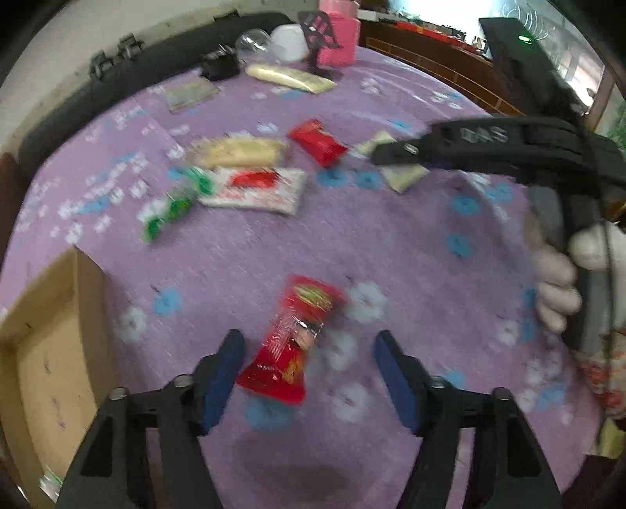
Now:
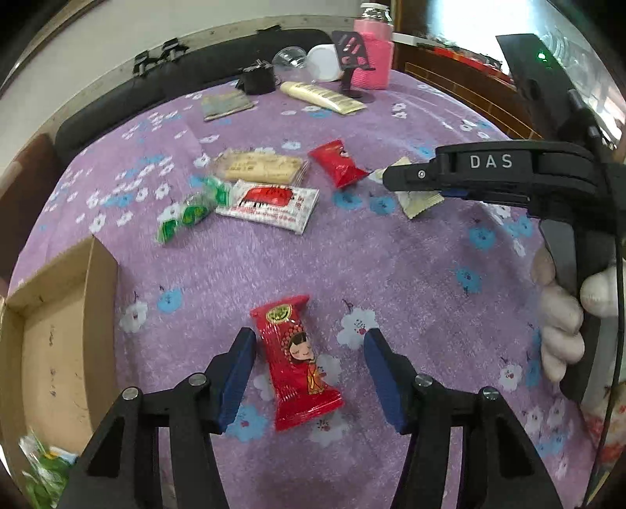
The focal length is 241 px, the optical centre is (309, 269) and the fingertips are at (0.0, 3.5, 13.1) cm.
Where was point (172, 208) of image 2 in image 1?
[153, 205]
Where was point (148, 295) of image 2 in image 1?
[142, 300]
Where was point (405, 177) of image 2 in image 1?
[394, 154]
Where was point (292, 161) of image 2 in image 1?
[271, 144]
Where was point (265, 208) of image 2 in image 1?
[252, 192]
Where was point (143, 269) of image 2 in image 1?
[132, 274]
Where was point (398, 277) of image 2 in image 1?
[395, 249]
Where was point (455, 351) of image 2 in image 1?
[457, 314]
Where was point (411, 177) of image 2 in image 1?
[399, 153]
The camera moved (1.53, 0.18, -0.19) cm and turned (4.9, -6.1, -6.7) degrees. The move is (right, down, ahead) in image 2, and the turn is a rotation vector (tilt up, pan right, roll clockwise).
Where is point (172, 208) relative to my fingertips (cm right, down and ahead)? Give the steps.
Match in image 1: (153, 205)
Lens distortion: too large to triangulate
Estimated depth ≈ 18.2 cm
Right of the camera ≈ -12.0 cm
Down from the camera ≈ -5.4 cm
Offset = (right, down, depth) − fingertips = (-12.0, -5.4, 18.2) − (0.0, 3.5, 13.1) = (-12.0, -8.9, 5.1) cm
If I closed now, would that point be between the fingertips? no
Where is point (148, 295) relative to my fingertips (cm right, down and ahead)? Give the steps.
Match in image 1: (142, 300)
Lens distortion: significant, but it mostly cancels in the depth
Without the rotation = (142, 300) rotated by (-4.9, 6.1, 6.7) degrees = (172, 301)
Disparity in x = 172 − 148 = 24 px
Pixels from centre = 172 − 309 = -137 px
Depth = (focal length × move right − pixels from centre × move ahead) ÷ disparity = (241 × 1.53 − (-137) × (-0.19)) ÷ 24 = (368.73 − 26.03) ÷ 24 = 342.7 ÷ 24 = 14.3 cm
Right of the camera ≈ -11.5 cm
Down from the camera ≈ 1.8 cm
Offset = (right, down, depth) − fingertips = (-11.5, 1.8, 14.3) − (0.0, 3.5, 13.1) = (-11.5, -1.7, 1.2) cm
If I closed now, would that point be between the fingertips? no
